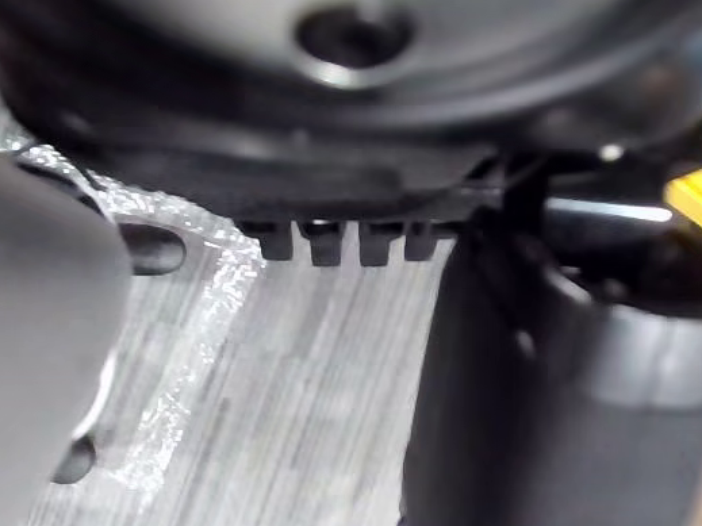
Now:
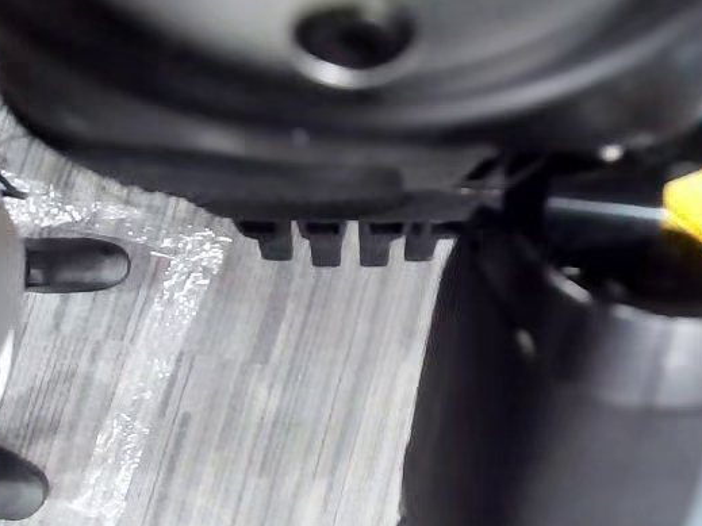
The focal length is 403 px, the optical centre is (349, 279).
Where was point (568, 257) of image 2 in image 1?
on the gripper
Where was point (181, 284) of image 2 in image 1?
[231, 275]
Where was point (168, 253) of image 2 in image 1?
[220, 244]
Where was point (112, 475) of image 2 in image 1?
[154, 451]
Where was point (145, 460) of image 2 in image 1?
[185, 440]
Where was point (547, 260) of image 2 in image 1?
on the gripper
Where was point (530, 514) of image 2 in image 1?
on the gripper
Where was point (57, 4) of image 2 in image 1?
on the gripper
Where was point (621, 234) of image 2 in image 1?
on the gripper
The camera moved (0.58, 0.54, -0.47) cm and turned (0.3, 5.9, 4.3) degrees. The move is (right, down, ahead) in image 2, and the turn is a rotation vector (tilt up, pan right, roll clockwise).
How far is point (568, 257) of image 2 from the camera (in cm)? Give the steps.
In image 1: it moves with the camera, so can't triangulate
Estimated depth ≈ 5.0 cm
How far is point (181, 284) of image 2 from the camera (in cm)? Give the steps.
In image 1: (231, 275)
Lens distortion: small
Without the rotation = (231, 275) rotated by (-0.3, -5.9, -4.3) degrees = (185, 288)
Shift in x = 185 − 181 = 4 px, too small to triangulate
Estimated depth ≈ 62.2 cm
